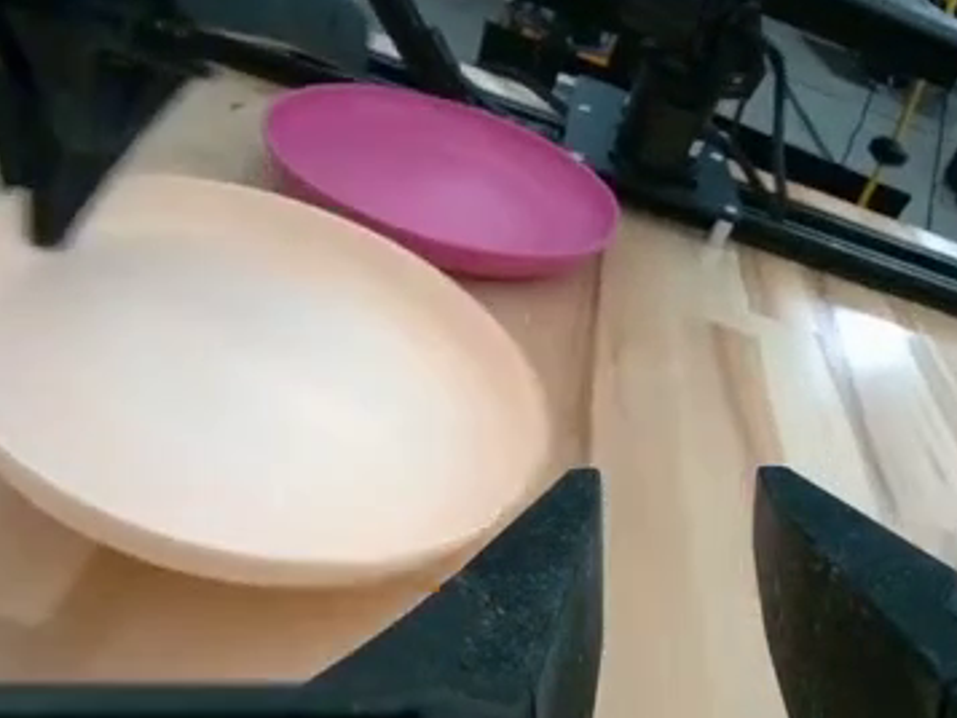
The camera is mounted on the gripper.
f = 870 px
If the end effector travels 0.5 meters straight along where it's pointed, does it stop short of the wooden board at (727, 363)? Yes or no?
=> no
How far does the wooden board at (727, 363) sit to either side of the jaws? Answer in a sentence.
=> Lining my fingers up with the wooden board at (727, 363) takes a sideways move of 5.2 centimeters right.
